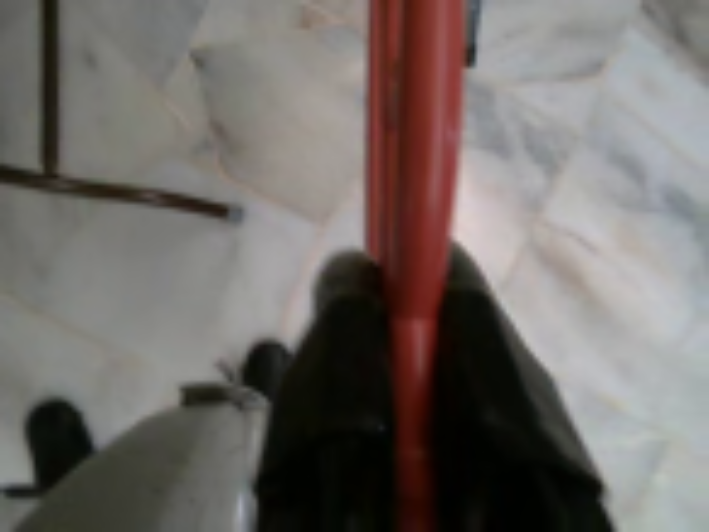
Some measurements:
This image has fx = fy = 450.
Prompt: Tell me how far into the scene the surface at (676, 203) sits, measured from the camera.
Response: 69.9 centimetres

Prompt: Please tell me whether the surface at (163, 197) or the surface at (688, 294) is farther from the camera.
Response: The surface at (688, 294)

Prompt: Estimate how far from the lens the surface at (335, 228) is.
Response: 65.1 centimetres

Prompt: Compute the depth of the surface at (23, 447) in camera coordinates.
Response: 59.4 centimetres

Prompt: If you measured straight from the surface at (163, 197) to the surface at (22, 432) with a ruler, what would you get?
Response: 37.6 centimetres

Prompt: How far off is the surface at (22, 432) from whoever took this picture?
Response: 59.6 centimetres

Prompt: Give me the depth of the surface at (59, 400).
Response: 60.3 centimetres

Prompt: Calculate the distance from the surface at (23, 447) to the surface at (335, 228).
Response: 51.2 centimetres

